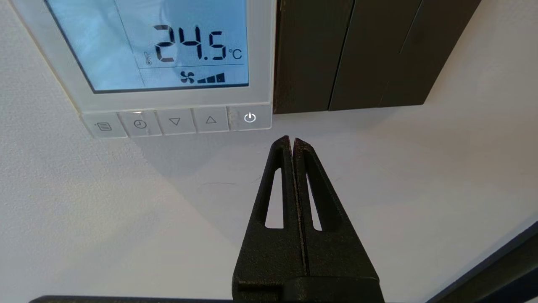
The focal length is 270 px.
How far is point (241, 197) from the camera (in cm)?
19.5
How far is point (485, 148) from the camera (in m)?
0.185
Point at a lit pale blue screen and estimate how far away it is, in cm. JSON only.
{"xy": [159, 46], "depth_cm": 10.1}
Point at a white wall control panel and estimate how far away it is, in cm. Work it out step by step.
Pixel: (261, 50)
Edges: (51, 69), (273, 69)
Size in the image = 273 - 51 = 222 px
True size ~ 8.4 cm
Depth = focal length * true size / size in the image = 270 * 8.4 / 222 = 10.2 cm
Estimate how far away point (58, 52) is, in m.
0.097
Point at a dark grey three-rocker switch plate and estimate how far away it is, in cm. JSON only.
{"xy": [357, 50], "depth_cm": 11.8}
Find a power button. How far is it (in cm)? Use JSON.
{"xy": [249, 117], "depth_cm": 13.0}
